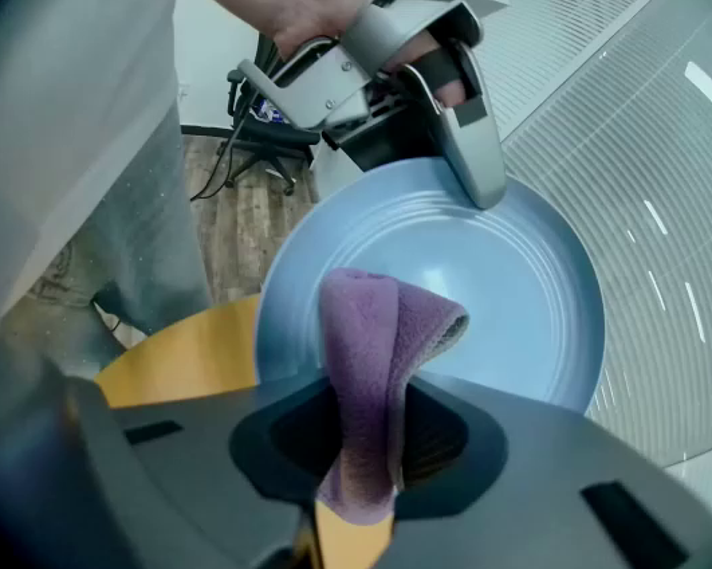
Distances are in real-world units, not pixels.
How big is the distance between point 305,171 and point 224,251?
877 mm

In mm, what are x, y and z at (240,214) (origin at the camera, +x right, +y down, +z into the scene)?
(-687, -404, 1074)

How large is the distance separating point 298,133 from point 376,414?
4.282 feet

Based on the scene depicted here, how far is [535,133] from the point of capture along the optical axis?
34.8 centimetres

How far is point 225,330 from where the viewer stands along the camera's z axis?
20.6 centimetres

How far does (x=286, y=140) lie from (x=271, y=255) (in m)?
0.657

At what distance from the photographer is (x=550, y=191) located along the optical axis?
1.179 ft

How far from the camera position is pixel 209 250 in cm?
93.2

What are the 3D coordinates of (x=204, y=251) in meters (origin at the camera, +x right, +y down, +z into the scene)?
(-0.789, -0.158, 0.916)

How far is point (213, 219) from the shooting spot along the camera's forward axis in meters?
0.993

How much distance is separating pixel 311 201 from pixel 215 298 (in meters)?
0.861

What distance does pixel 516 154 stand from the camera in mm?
413

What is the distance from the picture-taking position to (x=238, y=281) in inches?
37.09

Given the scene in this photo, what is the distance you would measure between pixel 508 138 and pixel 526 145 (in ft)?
0.188

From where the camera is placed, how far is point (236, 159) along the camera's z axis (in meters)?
1.168

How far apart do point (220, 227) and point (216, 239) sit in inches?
3.21

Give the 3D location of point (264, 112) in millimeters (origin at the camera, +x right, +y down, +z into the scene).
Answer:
(-542, -961, 873)

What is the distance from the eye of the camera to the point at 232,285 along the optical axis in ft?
3.037
